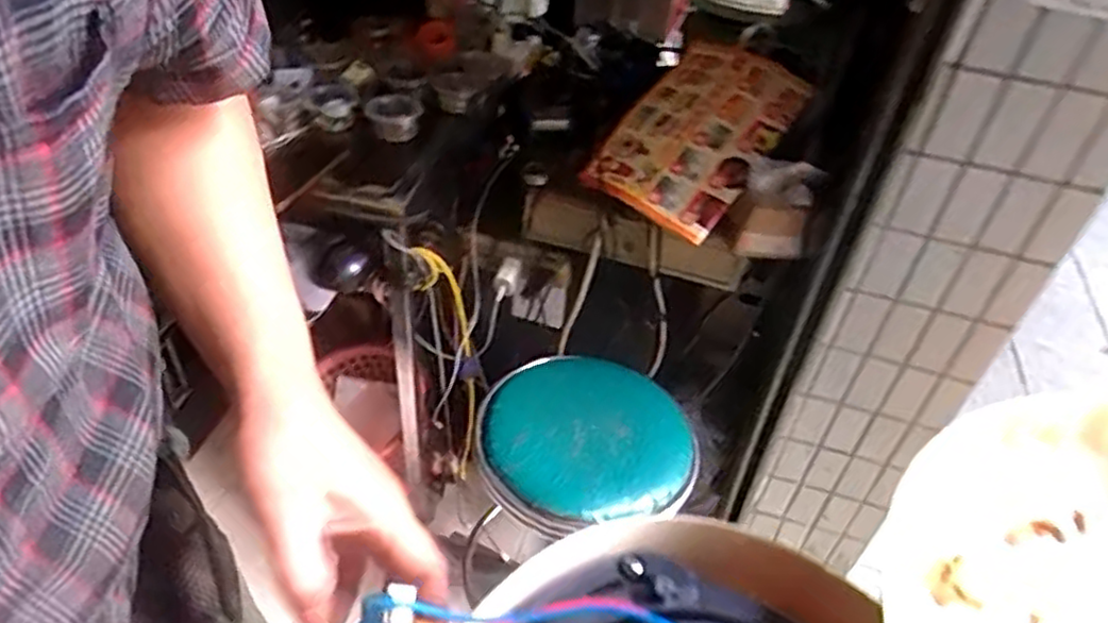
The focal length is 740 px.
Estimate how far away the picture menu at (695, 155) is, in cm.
102.6
